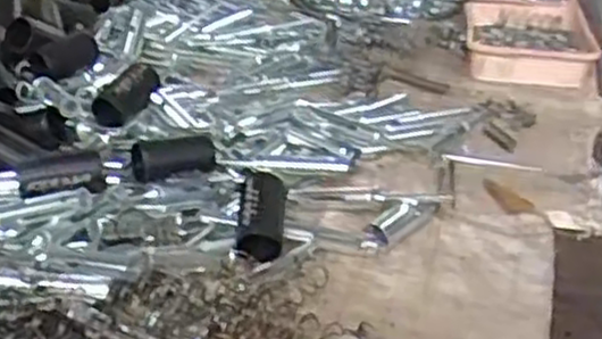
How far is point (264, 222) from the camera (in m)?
0.582
